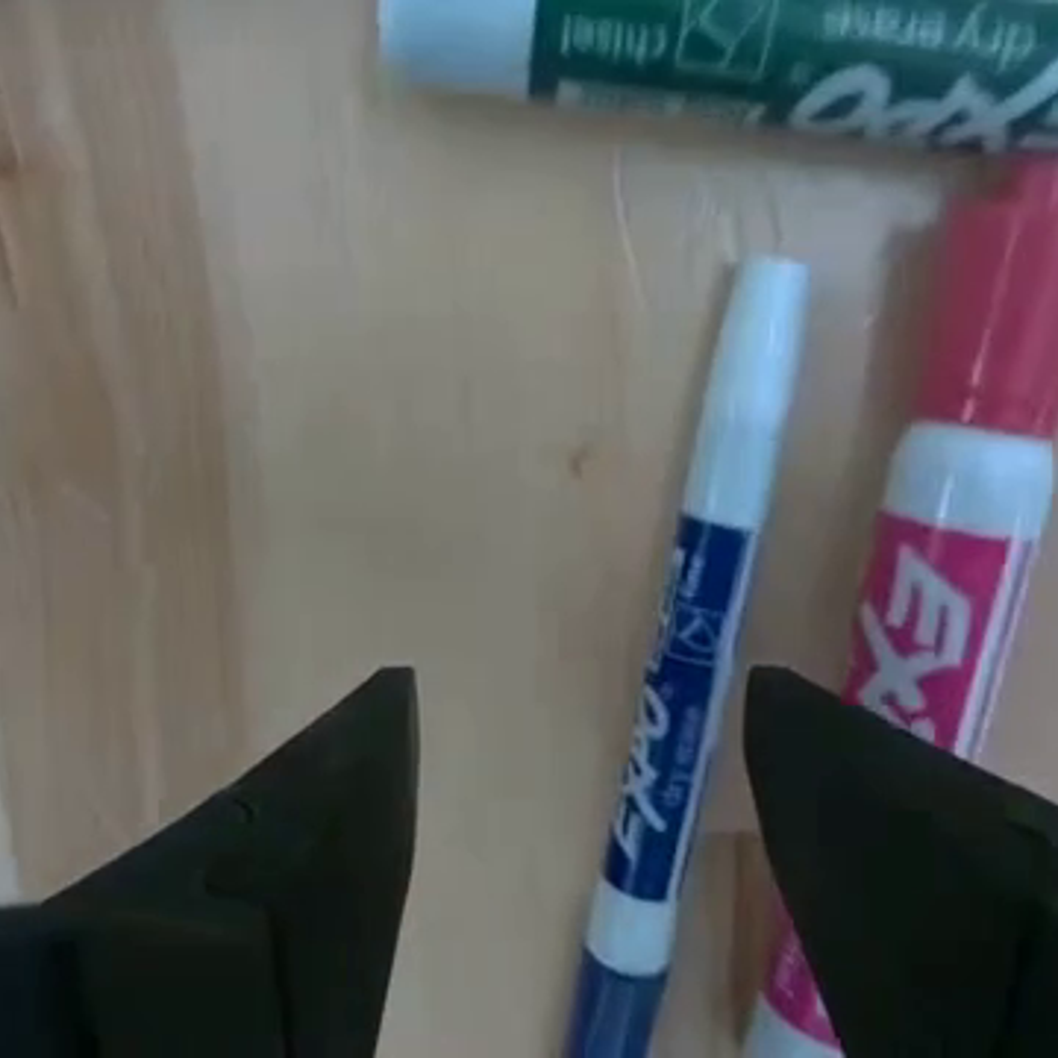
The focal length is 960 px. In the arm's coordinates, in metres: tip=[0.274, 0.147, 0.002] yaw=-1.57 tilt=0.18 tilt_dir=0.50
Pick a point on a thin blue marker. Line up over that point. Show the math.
Thin blue marker: pixel (680, 800)
Spot straight below the gripper: (583, 659)
Gap right in the picture ≈ 0.012 m
Gap up in the picture ≈ -0.015 m
Picture right, in the arm's axes = (cos(yaw), sin(yaw)) = (cos(-1.57), sin(-1.57)) = (0.001, -1.000)
Picture up, in the arm's axes = (-sin(yaw), cos(yaw)) = (1.000, 0.001)
Move = gap right × picture right + gap up × picture up = 0.012 × (0.001, -1.000) + (-0.015) × (1.000, 0.001) = (-0.015, -0.012) m
Goal = tip + move = (0.274, 0.147) + (-0.015, -0.012) = (0.259, 0.135) m
Distance to move = √((-0.015)² + (-0.012)²) = 0.019 m
Lined up already (within 0.02 m)? 0.019 < 0.02, so yes
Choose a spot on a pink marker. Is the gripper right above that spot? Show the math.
Pink marker: pixel (930, 662)
Spot straight below the gripper: (583, 659)
Gap right in the picture ≈ 0.038 m
Gap up in the picture ≈ 0.005 m
Picture right, in the arm's axes = (cos(yaw), sin(yaw)) = (cos(-1.57), sin(-1.57)) = (0.001, -1.000)
Picture up, in the arm's axes = (-sin(yaw), cos(yaw)) = (1.000, 0.001)
Move = gap right × picture right + gap up × picture up = 0.038 × (0.001, -1.000) + 0.005 × (1.000, 0.001) = (0.005, -0.038) m
Goal = tip + move = (0.274, 0.147) + (0.005, -0.038) = (0.279, 0.109) m
Distance to move = √(0.005² + (-0.038)²) = 0.038 m
Lined up (within 0.02 m)? 0.038 ≥ 0.02, so no
